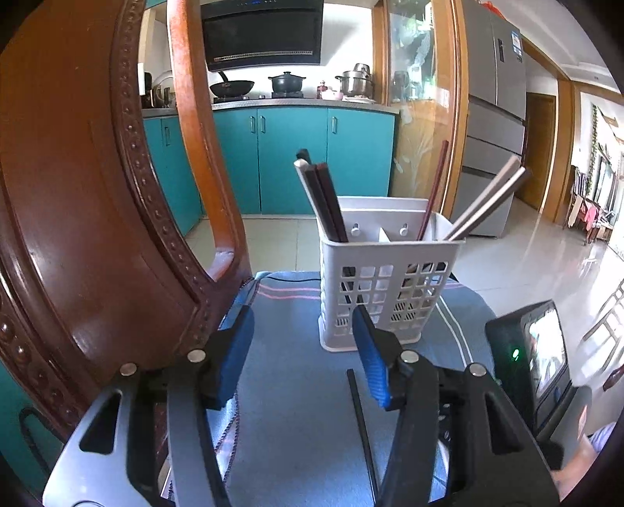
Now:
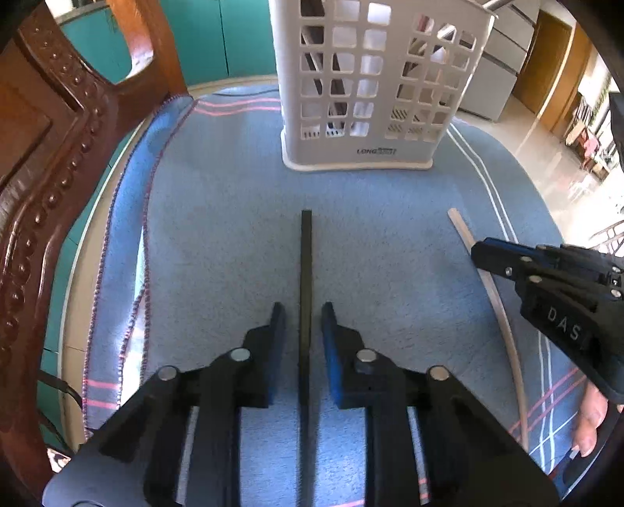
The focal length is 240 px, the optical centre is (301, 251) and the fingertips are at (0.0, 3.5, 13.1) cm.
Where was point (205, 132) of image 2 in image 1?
[267, 313]
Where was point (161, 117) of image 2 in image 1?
[237, 297]
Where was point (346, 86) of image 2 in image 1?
[366, 298]
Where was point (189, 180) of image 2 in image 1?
[260, 352]
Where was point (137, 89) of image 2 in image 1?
[226, 282]
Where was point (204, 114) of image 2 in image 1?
[265, 297]
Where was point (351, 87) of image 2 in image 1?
[369, 298]
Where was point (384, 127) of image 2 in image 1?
[389, 317]
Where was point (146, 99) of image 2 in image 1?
[230, 287]
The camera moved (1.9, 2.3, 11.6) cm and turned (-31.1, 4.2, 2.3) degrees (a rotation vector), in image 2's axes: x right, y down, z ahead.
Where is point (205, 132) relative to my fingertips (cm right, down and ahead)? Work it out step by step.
In image 1: (267, 313)
Lens distortion: too large to triangulate
Depth ≈ 18.3 cm
Right of the camera ≈ -8.6 cm
Down from the camera ≈ -10.6 cm
From the fingertips = (right, down, depth) - fingertips = (-8.6, -10.6, 18.3) - (0.0, 3.5, 13.1) = (-8.6, -14.1, 5.2) cm
Would the fingertips close on that exact spot? no
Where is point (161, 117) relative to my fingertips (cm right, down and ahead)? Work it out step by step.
In image 1: (237, 297)
Lens distortion: too large to triangulate
Depth ≈ 16.1 cm
Right of the camera ≈ -12.4 cm
Down from the camera ≈ -11.9 cm
From the fingertips = (right, down, depth) - fingertips = (-12.4, -11.9, 16.1) - (0.0, 3.5, 13.1) = (-12.4, -15.4, 3.0) cm
Would the fingertips close on that exact spot? no
